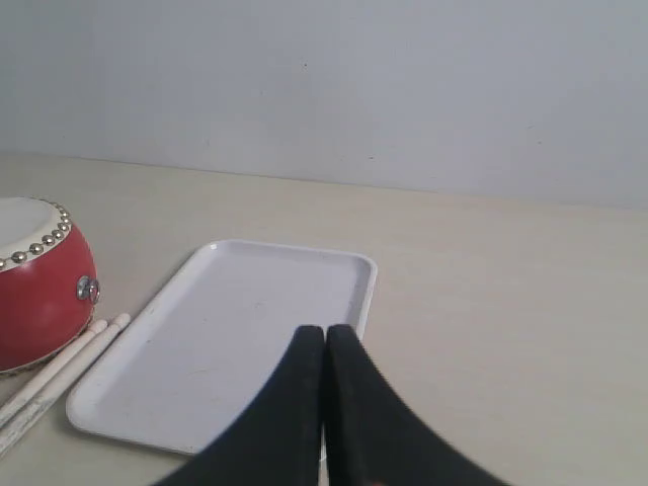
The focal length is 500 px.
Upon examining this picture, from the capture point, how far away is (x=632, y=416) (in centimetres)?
35.6

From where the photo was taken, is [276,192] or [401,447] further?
[276,192]

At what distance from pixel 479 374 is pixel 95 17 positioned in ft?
2.12

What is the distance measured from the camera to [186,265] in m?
0.52

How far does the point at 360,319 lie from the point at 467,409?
11.9cm

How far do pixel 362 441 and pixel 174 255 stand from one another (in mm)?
507

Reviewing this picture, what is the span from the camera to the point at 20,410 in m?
0.36

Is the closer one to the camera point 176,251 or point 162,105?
point 176,251

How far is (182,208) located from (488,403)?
44.5cm

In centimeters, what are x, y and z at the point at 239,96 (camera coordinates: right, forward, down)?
(-11.4, 68.5, -17.5)

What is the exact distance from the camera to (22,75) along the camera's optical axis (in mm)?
758

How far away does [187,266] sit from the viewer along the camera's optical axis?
517 millimetres

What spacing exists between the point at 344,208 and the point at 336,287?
0.18m

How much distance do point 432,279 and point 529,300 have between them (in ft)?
0.29

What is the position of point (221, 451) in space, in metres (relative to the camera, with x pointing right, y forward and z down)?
(-0.014, 0.068, 0.031)

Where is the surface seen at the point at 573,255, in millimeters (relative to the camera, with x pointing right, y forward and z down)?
(271, 543, 34)

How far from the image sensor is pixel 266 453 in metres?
0.07

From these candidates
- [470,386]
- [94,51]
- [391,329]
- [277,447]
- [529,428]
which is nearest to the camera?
[277,447]

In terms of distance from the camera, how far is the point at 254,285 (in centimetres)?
49.4

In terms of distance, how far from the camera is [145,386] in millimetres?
380

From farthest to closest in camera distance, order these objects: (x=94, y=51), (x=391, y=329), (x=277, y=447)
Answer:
(x=94, y=51) > (x=391, y=329) > (x=277, y=447)

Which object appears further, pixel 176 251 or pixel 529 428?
pixel 176 251

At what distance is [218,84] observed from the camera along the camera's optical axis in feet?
2.24
